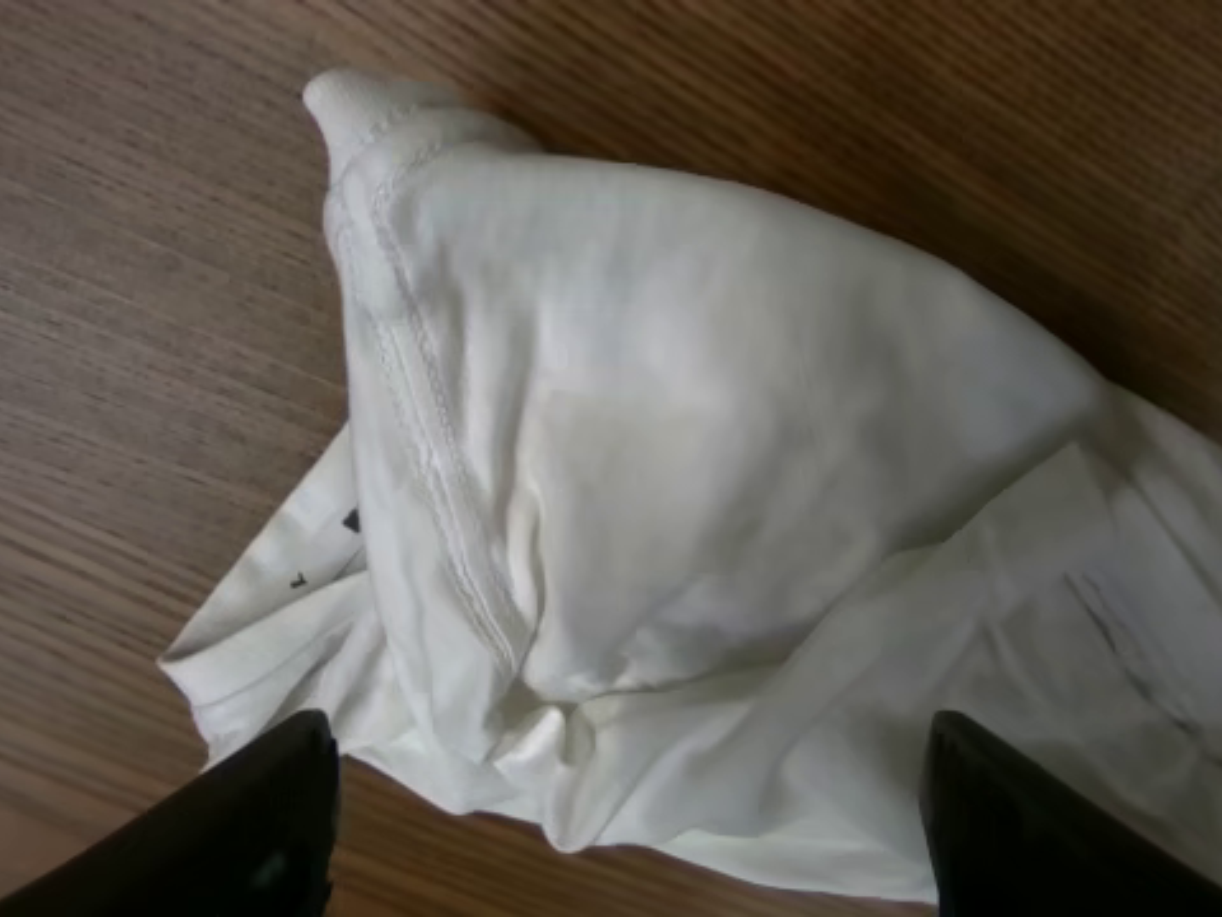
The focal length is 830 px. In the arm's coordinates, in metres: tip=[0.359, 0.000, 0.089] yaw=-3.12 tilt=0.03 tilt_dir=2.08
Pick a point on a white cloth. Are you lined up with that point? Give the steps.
White cloth: at (775, 510)
Spot straight below the gripper: (629, 467)
Offset right in the image ≈ 0.028 m
Offset up in the image ≈ -0.011 m
Image right, in the arm's axes = (cos(yaw), sin(yaw)) = (cos(-3.12), sin(-3.12)) = (-1.000, -0.022)
Image up, in the arm's axes = (-sin(yaw), cos(yaw)) = (0.022, -1.000)
Move = offset right × image right + offset up × image up = 0.028 × (-1.000, -0.022) + (-0.011) × (0.022, -1.000) = (-0.028, 0.010) m
Target = tip + move = (0.359, 0.000) + (-0.028, 0.010) = (0.331, 0.010) m
Distance to move = √((-0.028)² + 0.010²) = 0.030 m
Lined up (within 0.02 m)? 0.030 ≥ 0.02, so no
